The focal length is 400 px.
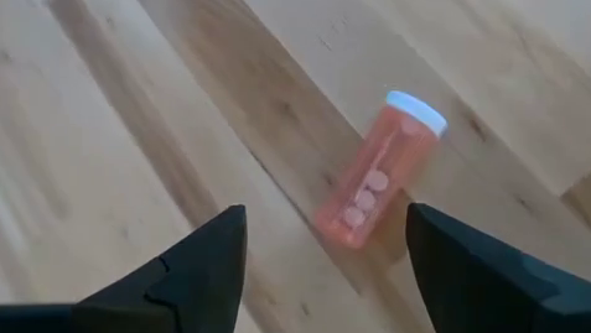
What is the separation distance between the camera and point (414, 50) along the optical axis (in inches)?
6.97

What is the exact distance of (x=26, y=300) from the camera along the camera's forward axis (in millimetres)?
204

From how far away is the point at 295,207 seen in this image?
7.08 inches

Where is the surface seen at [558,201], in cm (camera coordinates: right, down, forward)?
(10.4, 1.4, 15.8)

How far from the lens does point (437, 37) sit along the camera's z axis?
17.5cm

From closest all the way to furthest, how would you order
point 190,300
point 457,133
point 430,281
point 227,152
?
point 190,300 → point 430,281 → point 457,133 → point 227,152

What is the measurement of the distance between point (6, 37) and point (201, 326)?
0.799 ft

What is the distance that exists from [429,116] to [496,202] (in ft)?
0.152

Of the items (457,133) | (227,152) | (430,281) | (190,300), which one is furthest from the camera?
(227,152)

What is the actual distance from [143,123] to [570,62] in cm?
19.6

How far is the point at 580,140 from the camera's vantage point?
0.520 ft

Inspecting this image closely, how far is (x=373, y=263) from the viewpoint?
0.556ft

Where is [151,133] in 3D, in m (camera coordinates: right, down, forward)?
(-0.072, -0.017, 0.200)

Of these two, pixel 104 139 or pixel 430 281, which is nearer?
pixel 430 281

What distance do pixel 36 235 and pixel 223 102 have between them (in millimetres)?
121

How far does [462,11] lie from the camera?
0.175m

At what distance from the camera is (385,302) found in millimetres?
167

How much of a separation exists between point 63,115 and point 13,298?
0.098 metres

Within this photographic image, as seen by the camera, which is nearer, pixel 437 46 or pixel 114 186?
pixel 437 46

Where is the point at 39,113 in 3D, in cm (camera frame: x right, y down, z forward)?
(-14.1, -2.9, 21.7)

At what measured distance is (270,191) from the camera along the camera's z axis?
183mm

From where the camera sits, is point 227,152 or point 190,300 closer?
point 190,300

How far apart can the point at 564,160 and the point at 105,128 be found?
0.695ft
